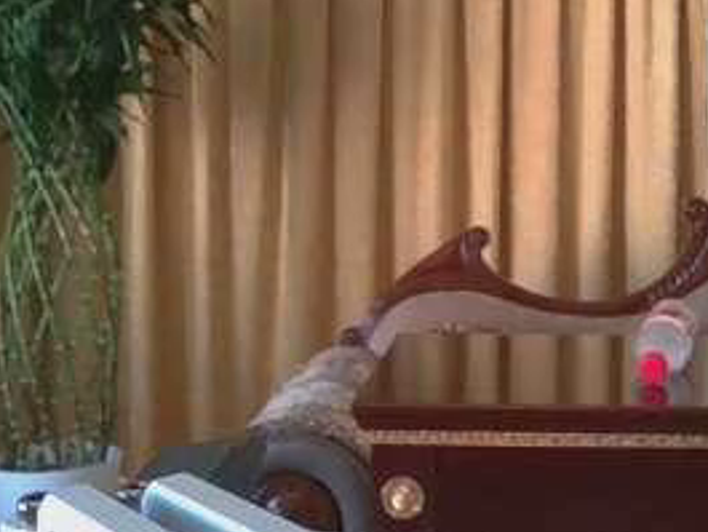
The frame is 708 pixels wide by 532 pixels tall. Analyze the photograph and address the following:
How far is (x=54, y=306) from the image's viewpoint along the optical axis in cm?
257.0

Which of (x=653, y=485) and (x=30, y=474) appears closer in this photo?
(x=653, y=485)

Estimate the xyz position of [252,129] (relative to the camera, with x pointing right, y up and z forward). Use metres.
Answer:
(-0.303, 0.419, 3.246)

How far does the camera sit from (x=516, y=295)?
262.7cm

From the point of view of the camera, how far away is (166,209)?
3.302m

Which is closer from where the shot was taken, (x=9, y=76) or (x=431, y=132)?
(x=9, y=76)

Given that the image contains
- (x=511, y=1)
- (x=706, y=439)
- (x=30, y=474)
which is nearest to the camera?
(x=706, y=439)

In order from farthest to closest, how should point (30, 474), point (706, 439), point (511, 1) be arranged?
point (511, 1) → point (30, 474) → point (706, 439)

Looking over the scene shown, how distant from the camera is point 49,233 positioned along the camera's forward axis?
2.587 meters

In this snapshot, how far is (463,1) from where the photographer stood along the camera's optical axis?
123.39 inches

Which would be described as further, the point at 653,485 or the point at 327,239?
the point at 327,239

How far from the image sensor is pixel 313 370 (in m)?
2.363

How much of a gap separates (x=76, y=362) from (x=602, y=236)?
1.532 m

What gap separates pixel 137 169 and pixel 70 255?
2.483ft

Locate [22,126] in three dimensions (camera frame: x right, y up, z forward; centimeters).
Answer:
(-77.6, 33.2, 256.3)

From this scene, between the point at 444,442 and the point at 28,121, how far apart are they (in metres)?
1.787

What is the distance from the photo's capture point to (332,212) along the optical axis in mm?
3251

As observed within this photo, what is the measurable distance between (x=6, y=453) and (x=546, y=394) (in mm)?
1864

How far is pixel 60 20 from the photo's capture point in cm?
249.1

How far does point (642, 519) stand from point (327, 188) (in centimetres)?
227.1

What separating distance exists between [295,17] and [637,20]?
40.60 inches

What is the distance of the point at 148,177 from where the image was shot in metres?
3.290

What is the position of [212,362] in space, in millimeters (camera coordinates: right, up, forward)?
(-422, -288, 3292)
